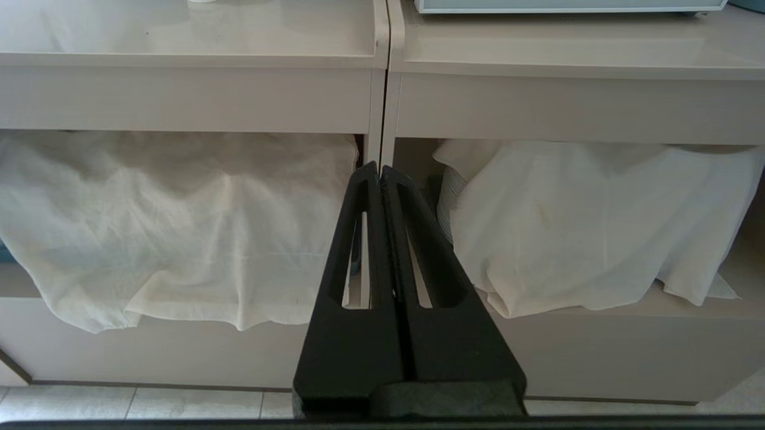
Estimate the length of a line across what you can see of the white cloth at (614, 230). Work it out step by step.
True span ≈ 47.0 cm
Endpoints: (451, 228), (736, 233)
Span in pixels = sqrt((736 - 451)^2 + (233 - 228)^2) = 285 px
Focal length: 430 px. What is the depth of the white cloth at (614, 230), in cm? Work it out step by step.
Depth = focal length * true span / span in pixels = 430 * 47.0 / 285 = 70.9 cm
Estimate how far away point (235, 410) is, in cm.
102.2
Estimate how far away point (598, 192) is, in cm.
70.1
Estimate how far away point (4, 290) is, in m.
0.82
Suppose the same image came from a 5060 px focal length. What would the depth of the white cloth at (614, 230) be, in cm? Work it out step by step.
Depth = focal length * true span / span in pixels = 5060 * 47.0 / 285 = 834.5 cm
